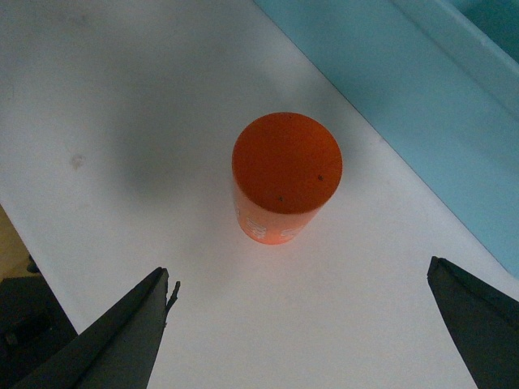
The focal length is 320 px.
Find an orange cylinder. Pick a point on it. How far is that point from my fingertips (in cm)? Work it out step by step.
Where the fingertips would meet: at (285, 270), depth ≈ 10.0 cm
Orange cylinder: at (287, 158), depth ≈ 13.3 cm
Ahead = object depth - fingertip depth = 13.3 - 10.0 = 3.3 cm
Right of the fingertips ≈ 0.3 cm
Down from the fingertips ≈ -3.9 cm
Distance = sqrt(ahead^2 + right^2 + down^2) = sqrt(3.3^2 + 0.3^2 + (-3.9)^2) = 5.1 cm
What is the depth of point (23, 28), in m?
0.23
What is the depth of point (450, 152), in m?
0.18
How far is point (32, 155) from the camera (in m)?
0.21
